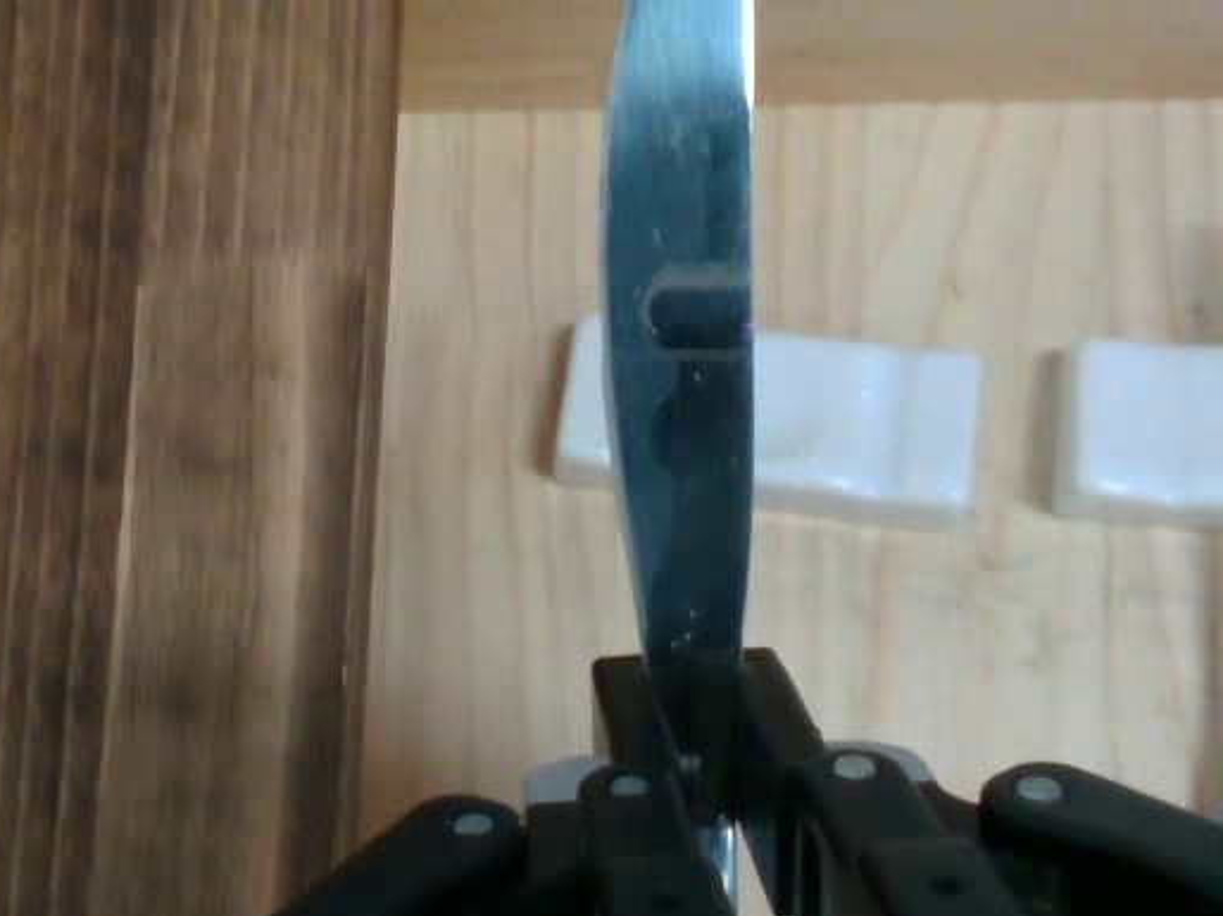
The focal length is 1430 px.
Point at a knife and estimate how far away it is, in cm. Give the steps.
Location: (681, 358)
Opposite edges: (605, 334), (753, 334)
Apparent span = 753 − 605 = 148 px
Physical span ≈ 1.7 cm
Depth = focal length × physical span ÷ apparent span = 1430 × 1.7 ÷ 148 = 16.4 cm
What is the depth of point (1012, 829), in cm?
14.1
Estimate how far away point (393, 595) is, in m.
0.40
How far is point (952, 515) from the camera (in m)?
0.36
